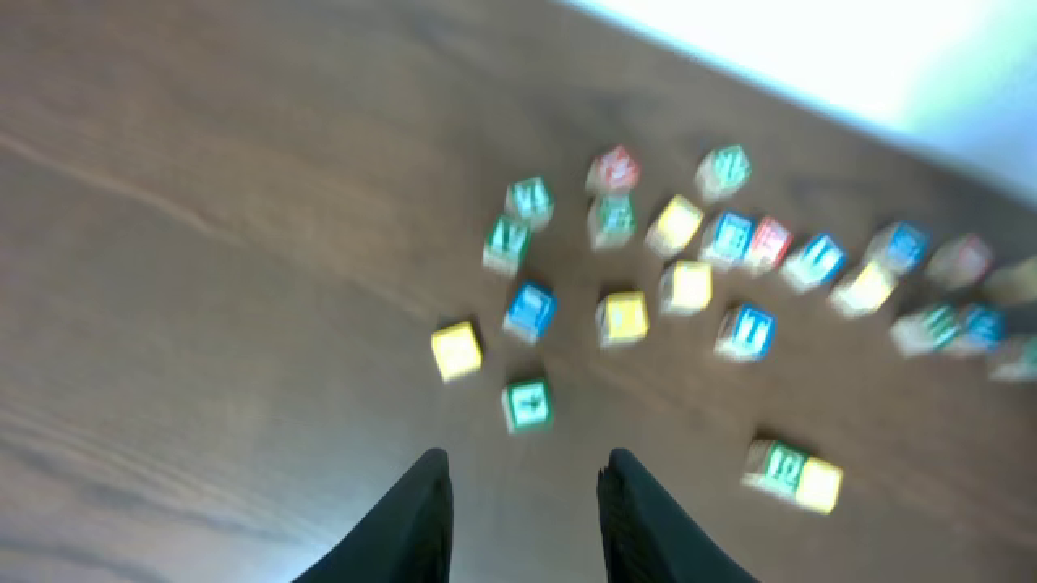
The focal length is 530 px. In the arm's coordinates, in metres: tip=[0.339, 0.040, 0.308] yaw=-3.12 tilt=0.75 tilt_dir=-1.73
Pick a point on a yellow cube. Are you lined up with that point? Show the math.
Yellow cube: at (456, 342)
Going straight down, the gripper lands at: (450, 451)
Offset right in the image ≈ 0.000 m
Offset up in the image ≈ 0.077 m
Image right, in the arm's axes = (cos(yaw), sin(yaw)) = (cos(-3.12), sin(-3.12)) = (-1.000, -0.022)
Image up, in the arm's axes = (-sin(yaw), cos(yaw)) = (0.022, -1.000)
Move = offset right · image right + offset up · image up = 0.000 · (-1.000, -0.022) + 0.077 · (0.022, -1.000) = (0.002, -0.077) m
Goal = tip + move = (0.339, 0.040) + (0.002, -0.077) = (0.341, -0.037) m
Length of the move = √(0.002² + (-0.077)²) = 0.077 m
Lined up (within 0.02 m)? 0.077 ≥ 0.02, so no
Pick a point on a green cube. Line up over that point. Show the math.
Green cube: at (527, 395)
Going straight down, the gripper lands at: (450, 451)
Offset right in the image ≈ 0.053 m
Offset up in the image ≈ 0.040 m
Image right, in the arm's axes = (cos(yaw), sin(yaw)) = (cos(-3.12), sin(-3.12)) = (-1.000, -0.022)
Image up, in the arm's axes = (-sin(yaw), cos(yaw)) = (0.022, -1.000)
Move = offset right · image right + offset up · image up = 0.053 · (-1.000, -0.022) + 0.040 · (0.022, -1.000) = (-0.052, -0.041) m
Goal = tip + move = (0.339, 0.040) + (-0.052, -0.041) = (0.287, -0.001) m
Length of the move = √((-0.052)² + (-0.041)²) = 0.066 m
Lined up already (within 0.02 m)? 0.066 ≥ 0.02, so no
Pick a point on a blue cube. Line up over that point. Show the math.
Blue cube: at (530, 313)
Going straight down, the gripper lands at: (450, 451)
Offset right in the image ≈ 0.055 m
Offset up in the image ≈ 0.103 m
Image right, in the arm's axes = (cos(yaw), sin(yaw)) = (cos(-3.12), sin(-3.12)) = (-1.000, -0.022)
Image up, in the arm's axes = (-sin(yaw), cos(yaw)) = (0.022, -1.000)
Move = offset right · image right + offset up · image up = 0.055 · (-1.000, -0.022) + 0.103 · (0.022, -1.000) = (-0.053, -0.104) m
Goal = tip + move = (0.339, 0.040) + (-0.053, -0.104) = (0.286, -0.064) m
Length of the move = √((-0.053)² + (-0.104)²) = 0.117 m
Lined up already (within 0.02 m)? 0.117 ≥ 0.02, so no
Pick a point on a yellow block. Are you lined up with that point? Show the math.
Yellow block: at (822, 476)
Going straight down, the gripper lands at: (450, 451)
Offset right in the image ≈ 0.284 m
Offset up in the image ≈ -0.016 m
Image right, in the arm's axes = (cos(yaw), sin(yaw)) = (cos(-3.12), sin(-3.12)) = (-1.000, -0.022)
Image up, in the arm's axes = (-sin(yaw), cos(yaw)) = (0.022, -1.000)
Move = offset right · image right + offset up · image up = 0.284 · (-1.000, -0.022) + (-0.016) · (0.022, -1.000) = (-0.284, 0.010) m
Goal = tip + move = (0.339, 0.040) + (-0.284, 0.010) = (0.055, 0.050) m
Length of the move = √((-0.284)² + 0.010²) = 0.284 m
Lined up (within 0.02 m)? 0.284 ≥ 0.02, so no
